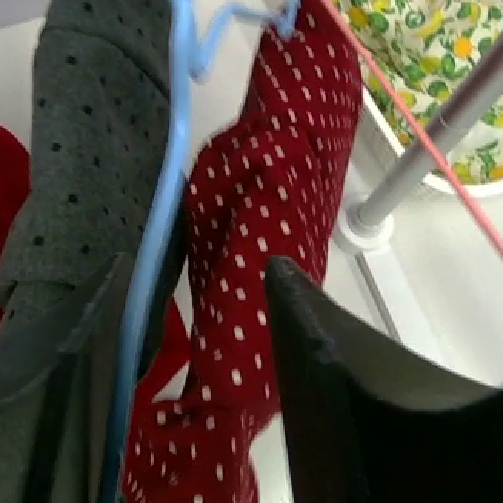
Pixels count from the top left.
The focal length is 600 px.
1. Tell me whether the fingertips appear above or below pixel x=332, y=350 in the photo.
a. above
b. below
a
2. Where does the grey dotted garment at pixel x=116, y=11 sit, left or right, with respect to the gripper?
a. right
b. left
b
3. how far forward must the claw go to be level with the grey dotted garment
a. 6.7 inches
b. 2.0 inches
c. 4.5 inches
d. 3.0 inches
a
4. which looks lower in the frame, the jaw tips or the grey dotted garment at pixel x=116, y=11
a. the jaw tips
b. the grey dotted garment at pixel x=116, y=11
a
